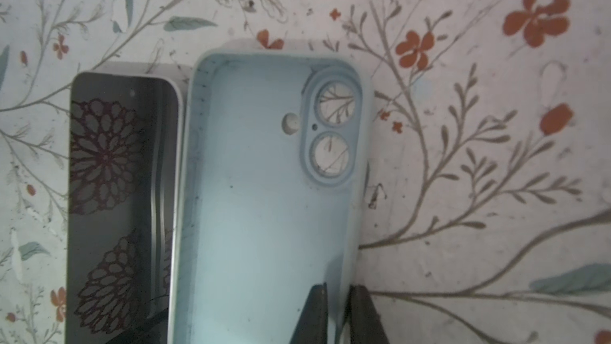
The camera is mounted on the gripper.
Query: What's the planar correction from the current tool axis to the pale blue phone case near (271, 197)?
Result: The alignment correction needed for the pale blue phone case near (271, 197) in gripper coordinates is 2.6 cm left and 2.3 cm up.
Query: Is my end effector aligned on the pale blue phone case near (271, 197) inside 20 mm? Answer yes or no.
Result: no
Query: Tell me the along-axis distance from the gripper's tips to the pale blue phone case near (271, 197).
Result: To be level with the pale blue phone case near (271, 197), the gripper must still advance 2.6 cm.
